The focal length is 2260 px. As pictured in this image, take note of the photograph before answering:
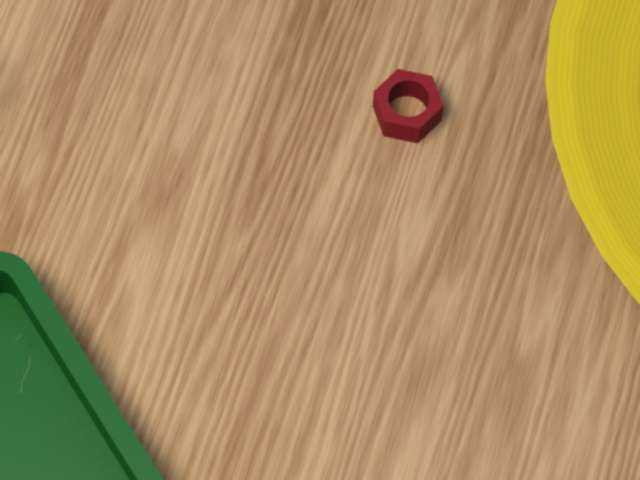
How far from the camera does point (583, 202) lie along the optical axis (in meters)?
0.675

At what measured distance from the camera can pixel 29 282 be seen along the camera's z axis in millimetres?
662

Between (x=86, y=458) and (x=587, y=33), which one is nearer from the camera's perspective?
(x=86, y=458)

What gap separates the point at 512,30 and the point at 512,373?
0.119 metres

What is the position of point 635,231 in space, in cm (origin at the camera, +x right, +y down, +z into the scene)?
(9.4, -0.3, 67.5)

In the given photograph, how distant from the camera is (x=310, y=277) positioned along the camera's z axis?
68.5 centimetres

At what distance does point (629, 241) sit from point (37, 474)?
0.615ft

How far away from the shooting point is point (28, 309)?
2.183 ft

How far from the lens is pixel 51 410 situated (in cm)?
66.2

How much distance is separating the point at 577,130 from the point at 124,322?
14.9 centimetres

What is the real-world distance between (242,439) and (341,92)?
0.120 meters

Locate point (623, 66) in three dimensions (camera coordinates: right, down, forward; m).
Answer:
(0.095, -0.054, 0.704)

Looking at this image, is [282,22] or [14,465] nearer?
[14,465]

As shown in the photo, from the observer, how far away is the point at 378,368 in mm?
672

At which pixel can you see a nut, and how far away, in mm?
(409,88), 708 mm

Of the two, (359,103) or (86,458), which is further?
(359,103)

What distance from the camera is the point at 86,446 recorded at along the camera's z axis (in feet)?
2.156

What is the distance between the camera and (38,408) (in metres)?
0.662
